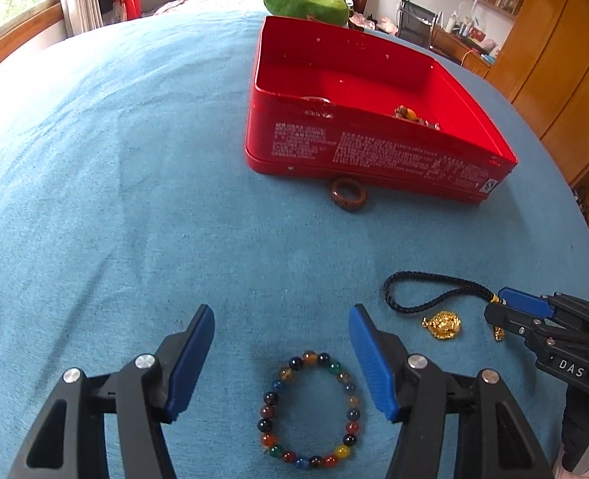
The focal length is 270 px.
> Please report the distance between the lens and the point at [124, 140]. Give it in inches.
Around 7.3 in.
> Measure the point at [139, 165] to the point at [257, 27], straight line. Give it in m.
Roughly 0.394 m.
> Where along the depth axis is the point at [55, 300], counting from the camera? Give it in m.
The point at [55, 300] sits about 0.115 m away.
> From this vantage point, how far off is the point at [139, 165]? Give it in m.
The point at [139, 165] sits about 0.175 m away.
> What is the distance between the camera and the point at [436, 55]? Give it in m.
The depth is 0.552 m.
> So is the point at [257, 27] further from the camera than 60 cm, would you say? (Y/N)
N
